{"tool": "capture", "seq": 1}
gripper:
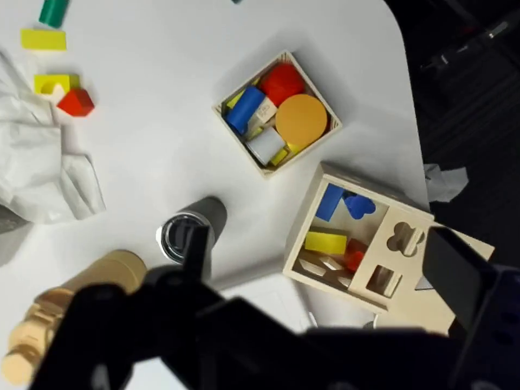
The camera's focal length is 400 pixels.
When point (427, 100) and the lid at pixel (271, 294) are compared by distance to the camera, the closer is the lid at pixel (271, 294).
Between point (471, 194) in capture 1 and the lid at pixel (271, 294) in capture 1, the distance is 1055 mm.
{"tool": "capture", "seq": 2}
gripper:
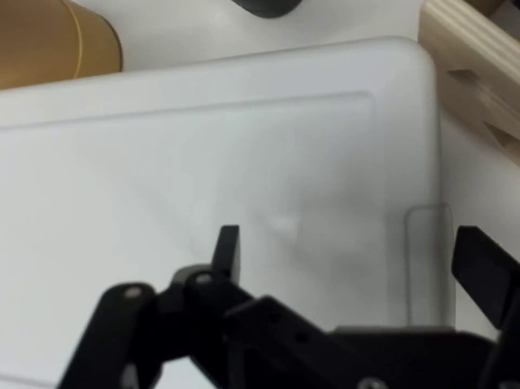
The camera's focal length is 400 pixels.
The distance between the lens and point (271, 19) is 300 mm.
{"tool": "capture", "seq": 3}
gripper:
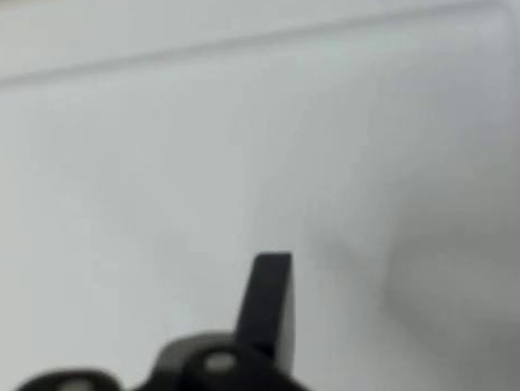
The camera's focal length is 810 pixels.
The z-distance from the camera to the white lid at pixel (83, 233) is 195 mm.
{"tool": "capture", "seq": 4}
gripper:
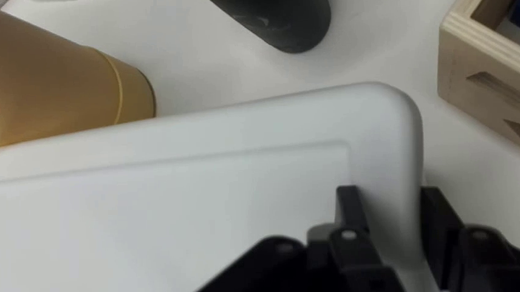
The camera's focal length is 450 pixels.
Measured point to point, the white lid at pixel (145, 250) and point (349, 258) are 126 mm apart.
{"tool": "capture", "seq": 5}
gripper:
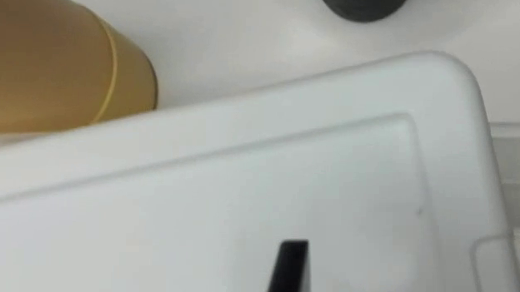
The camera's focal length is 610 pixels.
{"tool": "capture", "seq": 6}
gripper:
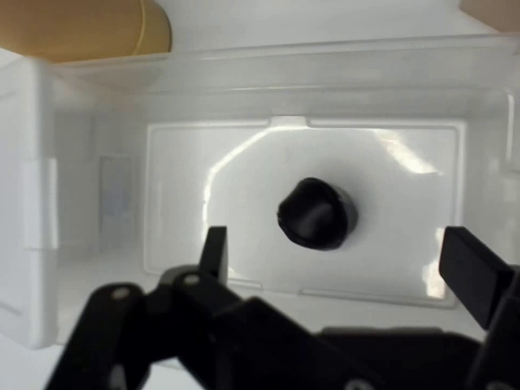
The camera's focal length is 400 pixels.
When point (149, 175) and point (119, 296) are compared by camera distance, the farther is point (149, 175).
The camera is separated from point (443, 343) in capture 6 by 93 mm.
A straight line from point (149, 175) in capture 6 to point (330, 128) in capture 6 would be 176 mm long.
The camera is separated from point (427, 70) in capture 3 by 157 mm.
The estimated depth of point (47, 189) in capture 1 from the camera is 601 mm.
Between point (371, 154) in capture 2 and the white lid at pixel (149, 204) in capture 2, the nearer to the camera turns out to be point (371, 154) in capture 2.
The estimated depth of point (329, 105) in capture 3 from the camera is 167 mm.
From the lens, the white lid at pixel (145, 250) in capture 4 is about 211 mm away.
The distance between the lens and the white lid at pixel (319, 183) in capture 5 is 198 mm.
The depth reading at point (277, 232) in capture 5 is 199 mm.
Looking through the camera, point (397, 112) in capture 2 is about 152 mm away.
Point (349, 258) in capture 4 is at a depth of 112 mm.
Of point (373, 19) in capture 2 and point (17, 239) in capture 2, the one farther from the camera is point (373, 19) in capture 2.
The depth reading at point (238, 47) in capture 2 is 312 mm.
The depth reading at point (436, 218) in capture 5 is 182 mm.
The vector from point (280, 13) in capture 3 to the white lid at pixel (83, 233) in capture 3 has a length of 69 mm.
